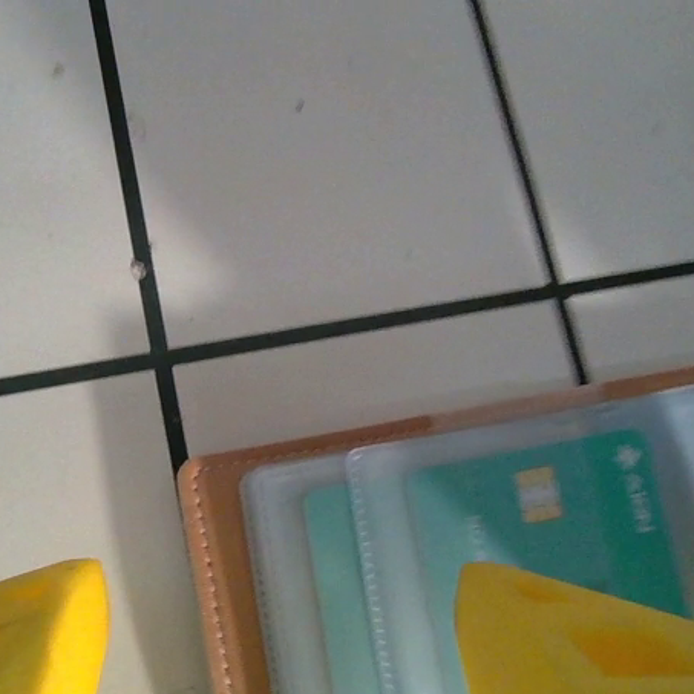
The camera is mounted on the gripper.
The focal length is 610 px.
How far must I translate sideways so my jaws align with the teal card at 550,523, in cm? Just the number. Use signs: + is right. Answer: 5.9
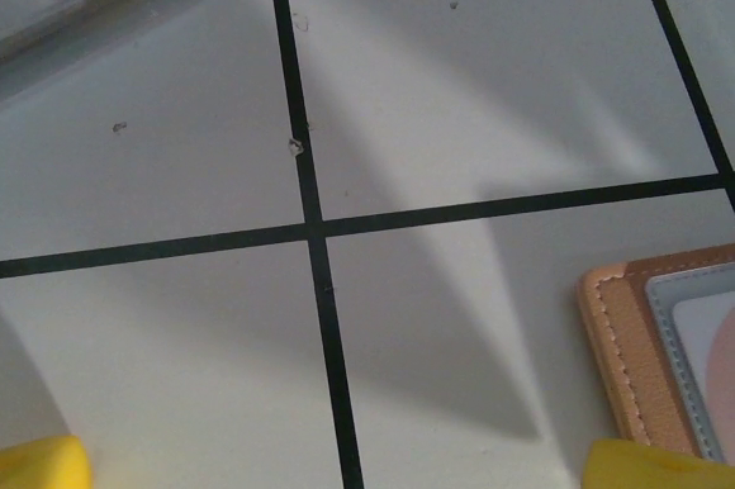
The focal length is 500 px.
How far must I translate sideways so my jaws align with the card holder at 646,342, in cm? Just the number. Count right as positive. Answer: 6.5
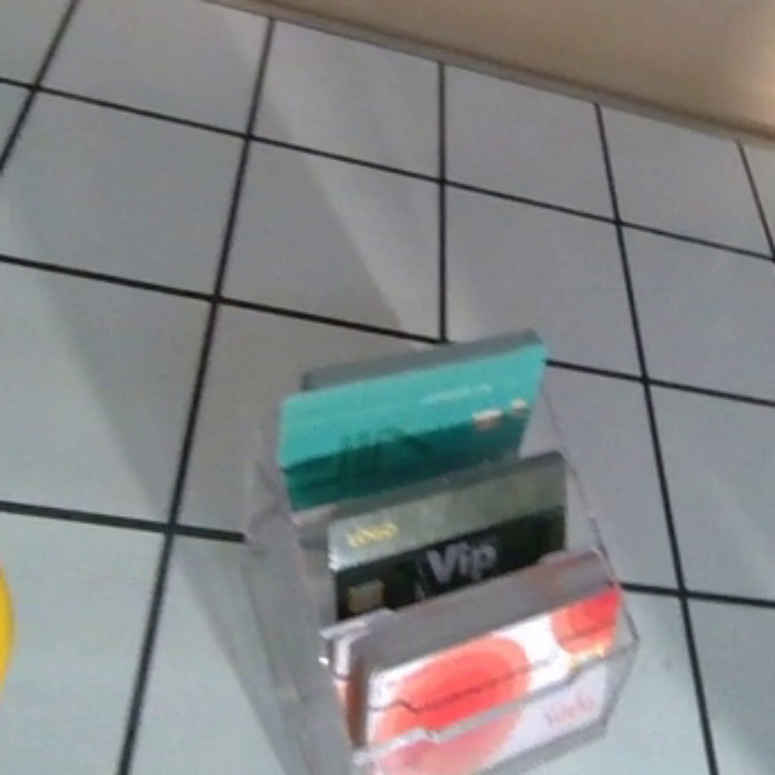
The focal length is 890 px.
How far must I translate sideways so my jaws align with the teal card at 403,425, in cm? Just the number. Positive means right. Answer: -1.2
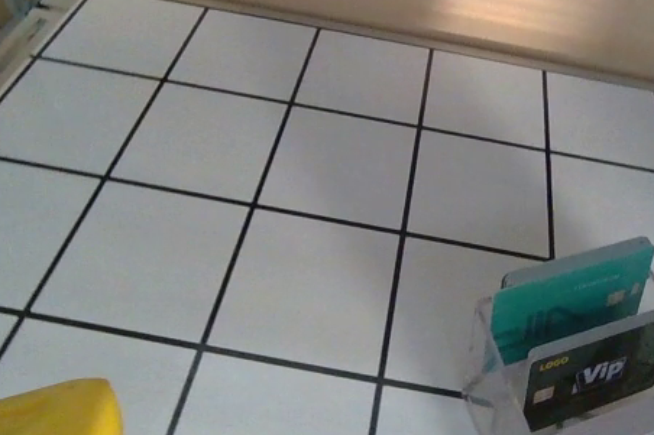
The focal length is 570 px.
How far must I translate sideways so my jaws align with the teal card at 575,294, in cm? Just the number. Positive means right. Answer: 8.8
